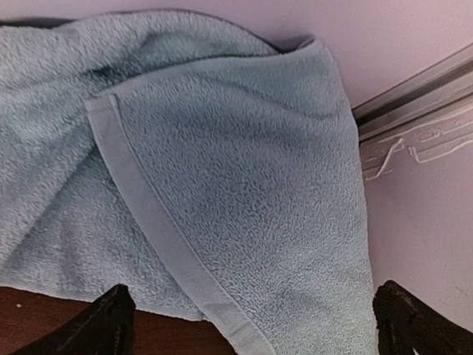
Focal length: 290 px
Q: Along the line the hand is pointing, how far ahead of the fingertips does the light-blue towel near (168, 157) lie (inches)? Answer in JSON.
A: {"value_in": 2.6}
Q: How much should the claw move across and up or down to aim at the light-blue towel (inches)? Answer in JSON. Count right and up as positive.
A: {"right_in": -1.7, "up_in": 1.1}
